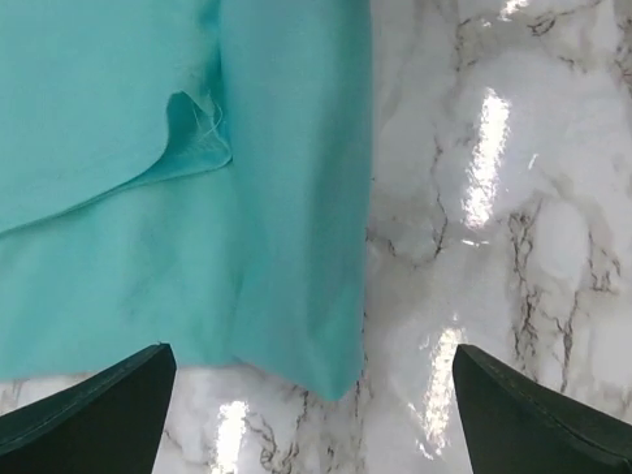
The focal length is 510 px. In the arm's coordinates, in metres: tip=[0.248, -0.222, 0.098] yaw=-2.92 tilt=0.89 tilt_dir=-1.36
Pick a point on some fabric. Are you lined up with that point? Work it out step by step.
Fabric: pixel (83, 110)
Where the gripper would land if lowered straight down: (310, 352)
Error right in the image ≈ -0.101 m
Error up in the image ≈ 0.100 m
Image right, in the arm's axes = (cos(yaw), sin(yaw)) = (cos(-2.92), sin(-2.92)) = (-0.976, -0.220)
Image up, in the arm's axes = (-sin(yaw), cos(yaw)) = (0.220, -0.976)
Move = error right · image right + error up · image up = -0.101 · (-0.976, -0.220) + 0.100 · (0.220, -0.976) = (0.121, -0.075) m
New position = tip + move = (0.248, -0.222) + (0.121, -0.075) = (0.369, -0.297) m
Length of the move = √(0.121² + (-0.075)²) = 0.142 m
Lined up (within 0.02 m)? 0.142 ≥ 0.02, so no
